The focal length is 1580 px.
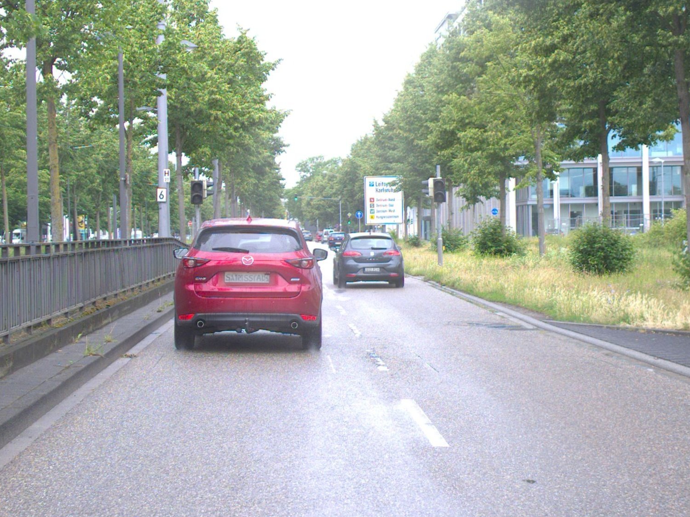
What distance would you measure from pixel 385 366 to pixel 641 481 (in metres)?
8.19

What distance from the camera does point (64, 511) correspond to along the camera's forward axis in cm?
855

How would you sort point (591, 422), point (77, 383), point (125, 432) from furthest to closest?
point (77, 383)
point (591, 422)
point (125, 432)

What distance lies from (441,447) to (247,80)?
44.1 meters

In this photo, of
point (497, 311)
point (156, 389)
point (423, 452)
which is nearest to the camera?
point (423, 452)

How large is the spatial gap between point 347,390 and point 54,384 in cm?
286

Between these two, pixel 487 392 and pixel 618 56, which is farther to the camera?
pixel 618 56

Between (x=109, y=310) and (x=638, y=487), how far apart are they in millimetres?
13311

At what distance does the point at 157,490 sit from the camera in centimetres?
936

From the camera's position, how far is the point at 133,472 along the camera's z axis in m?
9.93

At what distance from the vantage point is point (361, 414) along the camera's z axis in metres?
13.1

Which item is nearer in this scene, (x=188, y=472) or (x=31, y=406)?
(x=188, y=472)

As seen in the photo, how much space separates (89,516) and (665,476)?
3.73m

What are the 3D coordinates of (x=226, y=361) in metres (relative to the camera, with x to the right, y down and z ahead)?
(-1.38, 1.19, 18.30)

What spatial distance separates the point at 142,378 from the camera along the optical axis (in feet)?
53.0

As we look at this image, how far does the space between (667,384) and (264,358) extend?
5.06 meters

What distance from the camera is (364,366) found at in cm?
1777

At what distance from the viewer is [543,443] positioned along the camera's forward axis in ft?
37.6

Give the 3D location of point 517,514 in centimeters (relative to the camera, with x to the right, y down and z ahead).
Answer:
(95, 139, 869)

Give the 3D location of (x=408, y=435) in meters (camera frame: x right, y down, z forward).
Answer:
(0.48, 1.32, 11.85)

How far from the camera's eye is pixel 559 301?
29.0 metres

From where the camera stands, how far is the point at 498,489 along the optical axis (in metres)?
9.27

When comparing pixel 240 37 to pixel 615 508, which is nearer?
pixel 615 508
